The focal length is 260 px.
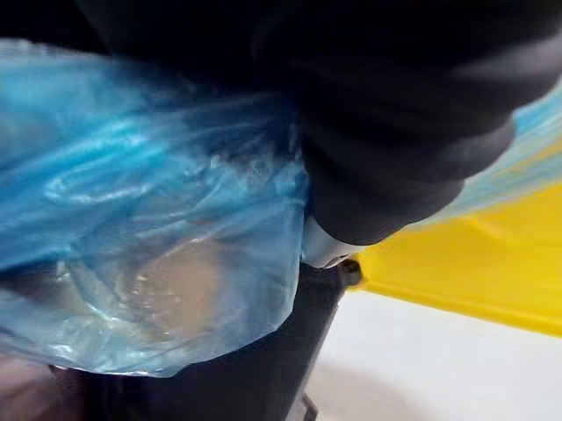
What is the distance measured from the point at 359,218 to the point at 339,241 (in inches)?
0.50

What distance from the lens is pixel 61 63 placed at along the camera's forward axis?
7.0 centimetres

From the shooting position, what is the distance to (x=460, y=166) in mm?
64

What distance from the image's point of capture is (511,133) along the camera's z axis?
2.52 inches

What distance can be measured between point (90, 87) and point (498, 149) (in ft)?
0.35

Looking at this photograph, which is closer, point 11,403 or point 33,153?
point 33,153

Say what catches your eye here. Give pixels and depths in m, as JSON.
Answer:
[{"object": "dark cover", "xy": [395, 132], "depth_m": 0.062}]

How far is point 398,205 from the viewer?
7.8 centimetres

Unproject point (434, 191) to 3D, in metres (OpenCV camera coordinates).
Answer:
(0.040, -0.008, 0.072)

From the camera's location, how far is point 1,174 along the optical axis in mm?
71

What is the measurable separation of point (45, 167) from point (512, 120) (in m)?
0.12

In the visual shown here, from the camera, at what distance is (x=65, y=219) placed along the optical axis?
8.2cm

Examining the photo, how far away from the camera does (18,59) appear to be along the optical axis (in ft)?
0.22

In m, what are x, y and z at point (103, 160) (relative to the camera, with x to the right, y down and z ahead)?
(-0.054, -0.018, 0.078)

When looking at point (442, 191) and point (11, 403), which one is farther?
point (11, 403)

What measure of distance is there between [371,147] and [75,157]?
0.08m

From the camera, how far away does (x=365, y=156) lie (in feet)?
0.23
